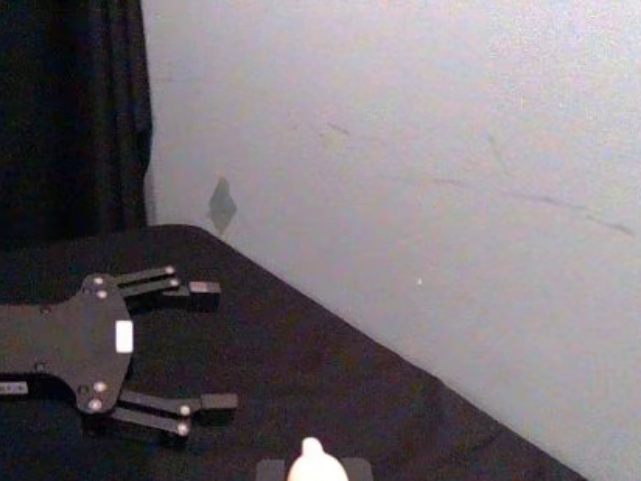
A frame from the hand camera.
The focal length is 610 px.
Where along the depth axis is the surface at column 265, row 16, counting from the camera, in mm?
639 mm

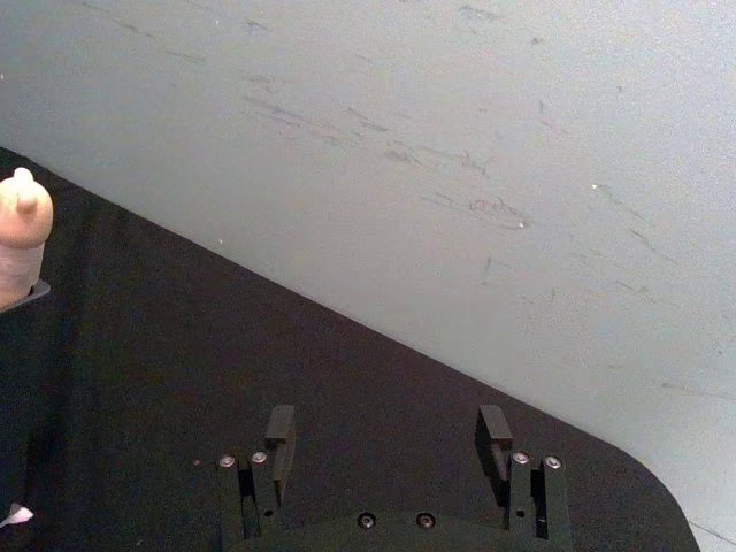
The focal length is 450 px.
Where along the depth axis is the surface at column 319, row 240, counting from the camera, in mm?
441 mm

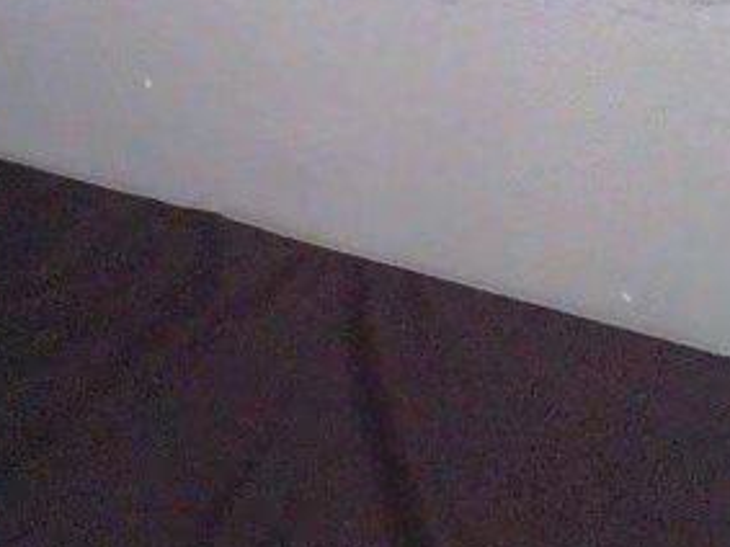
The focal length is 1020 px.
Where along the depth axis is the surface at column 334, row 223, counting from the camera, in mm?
553 mm

